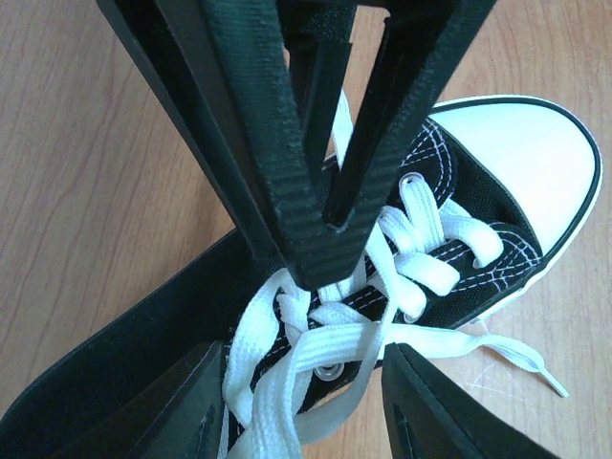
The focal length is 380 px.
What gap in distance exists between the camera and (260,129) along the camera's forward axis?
61 mm

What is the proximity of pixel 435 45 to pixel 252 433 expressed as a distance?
0.084m

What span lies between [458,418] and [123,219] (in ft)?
0.532

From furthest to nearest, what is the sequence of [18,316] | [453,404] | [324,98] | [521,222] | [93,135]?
[93,135] > [18,316] > [521,222] > [324,98] > [453,404]

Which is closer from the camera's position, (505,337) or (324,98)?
(324,98)

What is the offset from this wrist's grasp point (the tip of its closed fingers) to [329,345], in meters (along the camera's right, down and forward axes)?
(0.007, -0.004, 0.006)

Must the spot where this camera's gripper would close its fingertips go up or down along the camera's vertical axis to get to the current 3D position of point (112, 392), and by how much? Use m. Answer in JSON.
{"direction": "down", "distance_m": 0.018}

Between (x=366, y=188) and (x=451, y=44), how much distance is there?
0.098 ft

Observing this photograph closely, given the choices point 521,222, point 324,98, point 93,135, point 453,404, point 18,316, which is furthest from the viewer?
point 93,135

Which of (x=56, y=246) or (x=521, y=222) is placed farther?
(x=56, y=246)

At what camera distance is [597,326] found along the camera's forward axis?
16.5cm

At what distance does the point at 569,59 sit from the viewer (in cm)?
20.3

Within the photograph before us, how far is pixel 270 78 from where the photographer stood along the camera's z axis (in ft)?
0.184

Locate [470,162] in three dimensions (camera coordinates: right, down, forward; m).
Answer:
(0.064, -0.026, 0.141)

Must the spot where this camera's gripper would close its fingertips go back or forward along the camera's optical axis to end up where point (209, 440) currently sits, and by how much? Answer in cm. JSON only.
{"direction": "back", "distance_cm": 2.8}

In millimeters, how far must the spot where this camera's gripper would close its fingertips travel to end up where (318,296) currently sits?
29

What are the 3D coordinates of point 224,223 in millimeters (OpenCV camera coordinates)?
(-36, -4, 175)

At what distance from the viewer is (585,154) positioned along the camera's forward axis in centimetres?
14.1

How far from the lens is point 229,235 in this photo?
14.6cm

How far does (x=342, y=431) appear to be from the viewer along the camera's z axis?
0.499 ft

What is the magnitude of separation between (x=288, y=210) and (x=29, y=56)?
208 mm

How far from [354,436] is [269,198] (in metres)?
0.124

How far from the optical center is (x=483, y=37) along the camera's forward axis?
20.6 centimetres

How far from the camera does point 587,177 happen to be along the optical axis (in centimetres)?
14.0

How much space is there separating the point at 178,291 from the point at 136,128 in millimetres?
96

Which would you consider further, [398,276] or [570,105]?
[570,105]

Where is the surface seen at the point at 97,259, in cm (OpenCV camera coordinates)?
(-9.3, 1.3, 16.9)
